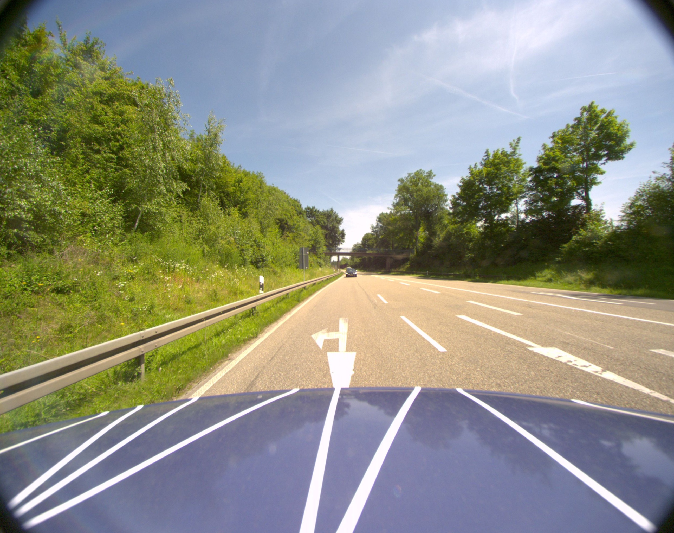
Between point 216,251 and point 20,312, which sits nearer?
point 20,312

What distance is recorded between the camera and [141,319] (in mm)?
6350

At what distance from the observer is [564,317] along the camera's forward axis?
7.14m

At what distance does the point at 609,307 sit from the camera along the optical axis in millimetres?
8465

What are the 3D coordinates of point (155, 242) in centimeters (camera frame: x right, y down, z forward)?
(-868, -124, 1123)

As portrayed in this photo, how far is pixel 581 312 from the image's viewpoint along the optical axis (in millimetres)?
7601

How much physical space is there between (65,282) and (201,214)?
10518 millimetres

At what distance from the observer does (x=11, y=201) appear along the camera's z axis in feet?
20.4

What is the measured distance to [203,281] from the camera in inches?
460

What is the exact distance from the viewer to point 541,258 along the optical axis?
73.9 ft

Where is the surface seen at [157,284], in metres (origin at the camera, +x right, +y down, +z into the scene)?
(-7.28, 0.61, 9.53)

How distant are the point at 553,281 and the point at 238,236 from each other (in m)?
25.2

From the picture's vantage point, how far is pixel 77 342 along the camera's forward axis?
16.2 ft

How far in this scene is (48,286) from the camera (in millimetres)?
6049

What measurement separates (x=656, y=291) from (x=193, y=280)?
78.6 feet

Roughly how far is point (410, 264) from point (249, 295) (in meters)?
47.4

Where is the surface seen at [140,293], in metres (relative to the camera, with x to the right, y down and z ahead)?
(-6.61, 0.80, 7.92)

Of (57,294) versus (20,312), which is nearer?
(20,312)

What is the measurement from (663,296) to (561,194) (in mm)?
13375

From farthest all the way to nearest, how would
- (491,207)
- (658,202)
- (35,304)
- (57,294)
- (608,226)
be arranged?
1. (491,207)
2. (608,226)
3. (658,202)
4. (57,294)
5. (35,304)

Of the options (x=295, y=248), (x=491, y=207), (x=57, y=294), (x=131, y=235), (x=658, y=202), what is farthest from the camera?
(x=295, y=248)

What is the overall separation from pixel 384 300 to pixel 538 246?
2059 centimetres

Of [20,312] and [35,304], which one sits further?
[35,304]
